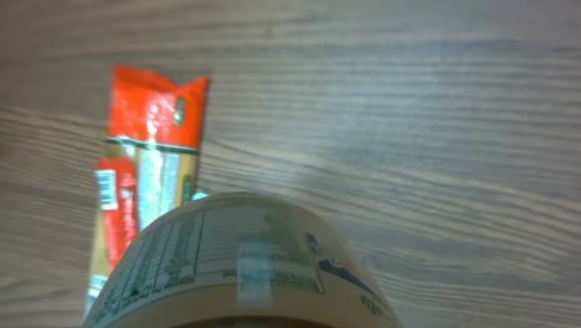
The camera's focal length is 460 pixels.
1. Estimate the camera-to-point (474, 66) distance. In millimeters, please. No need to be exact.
396
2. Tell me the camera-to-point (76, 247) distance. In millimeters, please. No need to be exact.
413
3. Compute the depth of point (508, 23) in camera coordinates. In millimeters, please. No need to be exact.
396
